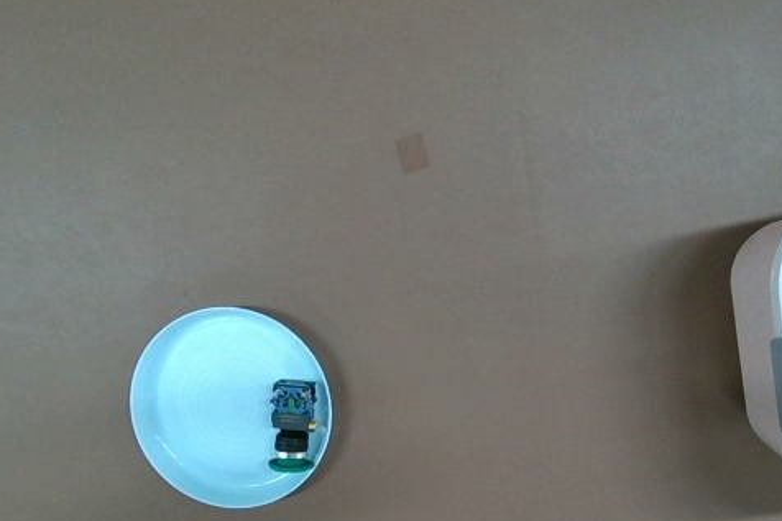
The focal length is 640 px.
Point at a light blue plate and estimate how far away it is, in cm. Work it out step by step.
Location: (206, 375)
Opposite edges: (130, 407), (331, 407)
Span in pixels = 331 - 130 = 201 px
True span: about 18.5 cm
Distance = focal length * true span / span in pixels = 640 * 18.5 / 201 = 58.9 cm
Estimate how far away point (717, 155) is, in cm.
51.8
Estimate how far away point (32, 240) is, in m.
0.578
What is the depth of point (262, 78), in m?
0.539
